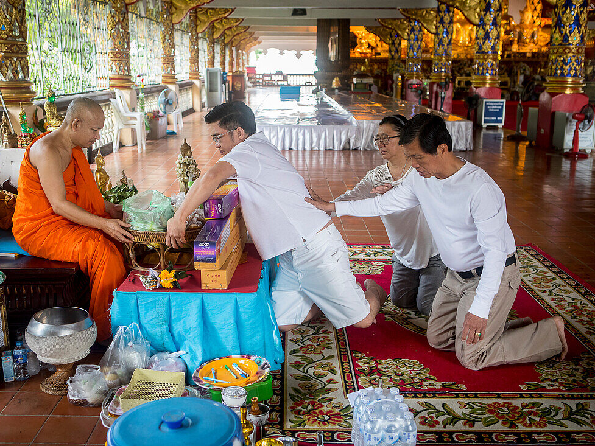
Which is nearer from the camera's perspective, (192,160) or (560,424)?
(560,424)

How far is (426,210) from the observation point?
269cm

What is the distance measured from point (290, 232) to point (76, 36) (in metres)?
7.83

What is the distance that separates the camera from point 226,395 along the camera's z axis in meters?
2.17

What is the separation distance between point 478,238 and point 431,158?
403mm

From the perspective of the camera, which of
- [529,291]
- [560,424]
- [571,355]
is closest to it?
[560,424]

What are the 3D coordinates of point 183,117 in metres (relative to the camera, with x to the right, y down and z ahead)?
(-3.29, -3.04, 16.28)

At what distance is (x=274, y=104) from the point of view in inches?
557

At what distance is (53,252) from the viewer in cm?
285

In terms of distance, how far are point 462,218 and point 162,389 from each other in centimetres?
147

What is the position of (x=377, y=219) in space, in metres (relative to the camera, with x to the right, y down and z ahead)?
(0.77, -0.03, 5.45)

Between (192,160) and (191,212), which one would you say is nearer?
(191,212)

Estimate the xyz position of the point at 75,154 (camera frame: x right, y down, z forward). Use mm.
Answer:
(-1183, -363, 2988)

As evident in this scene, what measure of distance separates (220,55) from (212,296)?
25584 mm

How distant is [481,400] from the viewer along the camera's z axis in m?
2.43

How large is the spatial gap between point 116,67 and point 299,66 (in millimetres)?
42870

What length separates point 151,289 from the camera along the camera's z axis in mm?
2510

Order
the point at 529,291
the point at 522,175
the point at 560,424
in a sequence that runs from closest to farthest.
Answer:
1. the point at 560,424
2. the point at 529,291
3. the point at 522,175

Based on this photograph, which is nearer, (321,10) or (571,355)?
(571,355)

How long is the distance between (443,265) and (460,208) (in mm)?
792

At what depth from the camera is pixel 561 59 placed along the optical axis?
992cm

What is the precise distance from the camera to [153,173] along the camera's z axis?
290 inches

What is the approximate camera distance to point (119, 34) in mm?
9942
